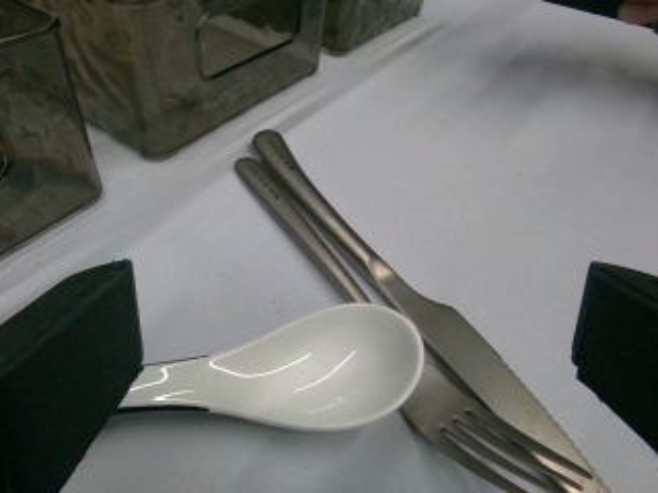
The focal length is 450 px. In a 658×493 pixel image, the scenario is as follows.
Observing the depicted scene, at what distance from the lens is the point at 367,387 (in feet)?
0.462

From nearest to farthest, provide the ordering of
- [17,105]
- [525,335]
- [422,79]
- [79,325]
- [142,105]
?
[79,325] → [17,105] → [525,335] → [142,105] → [422,79]

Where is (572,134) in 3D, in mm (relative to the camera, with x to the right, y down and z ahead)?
(161, -74, 299)

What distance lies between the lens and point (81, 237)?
18.6 centimetres

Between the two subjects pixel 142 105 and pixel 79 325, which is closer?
pixel 79 325

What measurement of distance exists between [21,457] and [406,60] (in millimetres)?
351

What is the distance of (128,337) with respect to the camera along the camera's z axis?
3.06 inches

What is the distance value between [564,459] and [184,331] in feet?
0.439

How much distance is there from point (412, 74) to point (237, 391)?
0.894 feet

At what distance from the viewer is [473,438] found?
0.144 m

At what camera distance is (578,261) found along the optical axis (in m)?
0.216

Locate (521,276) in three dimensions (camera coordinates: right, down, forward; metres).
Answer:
(0.087, 0.014, 0.204)

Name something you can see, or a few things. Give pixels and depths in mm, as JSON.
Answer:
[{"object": "fork", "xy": [457, 411], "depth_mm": 150}, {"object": "white spoon", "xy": [293, 370], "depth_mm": 146}]

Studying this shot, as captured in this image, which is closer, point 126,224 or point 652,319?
point 652,319

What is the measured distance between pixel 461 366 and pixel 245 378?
0.077 m

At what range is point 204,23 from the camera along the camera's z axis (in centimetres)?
20.6

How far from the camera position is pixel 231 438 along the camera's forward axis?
13.9 centimetres

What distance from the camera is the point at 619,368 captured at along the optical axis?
0.077m
